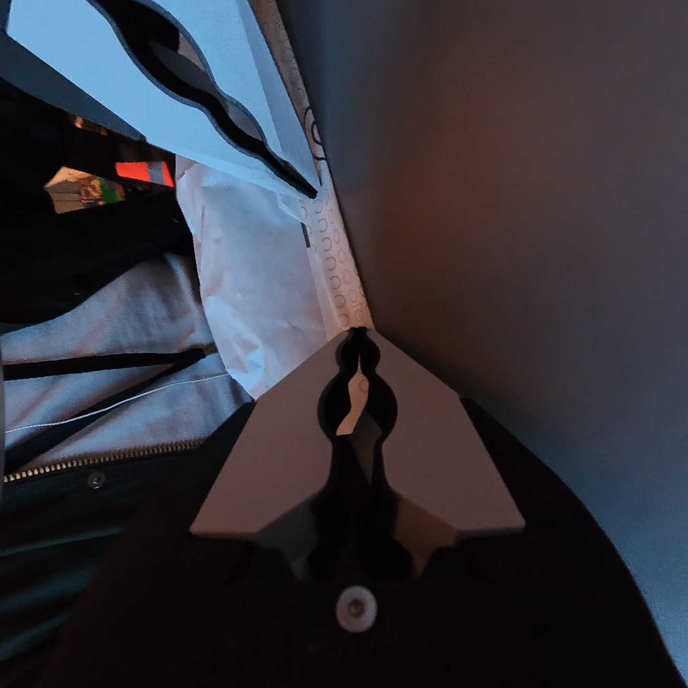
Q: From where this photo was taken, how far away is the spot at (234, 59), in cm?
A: 12.6 cm.
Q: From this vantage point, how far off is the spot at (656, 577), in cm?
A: 7.0 cm.
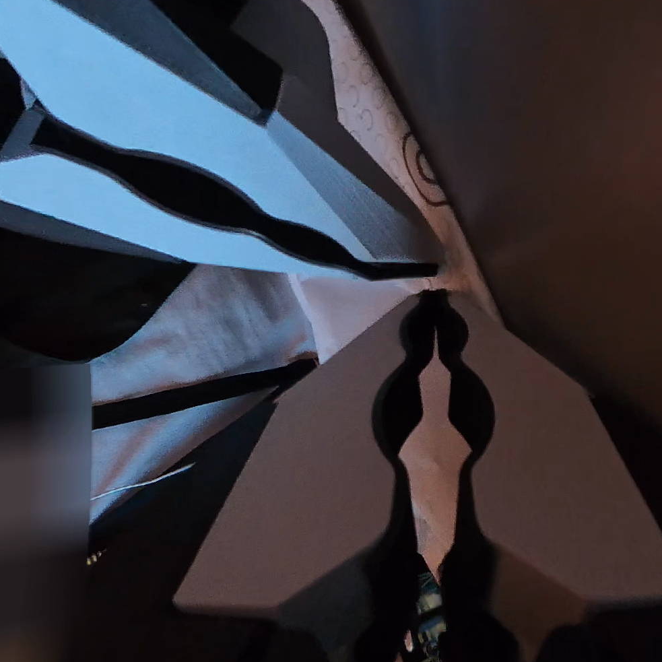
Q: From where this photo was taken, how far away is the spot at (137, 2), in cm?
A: 9.0 cm.
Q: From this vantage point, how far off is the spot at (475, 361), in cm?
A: 10.2 cm.
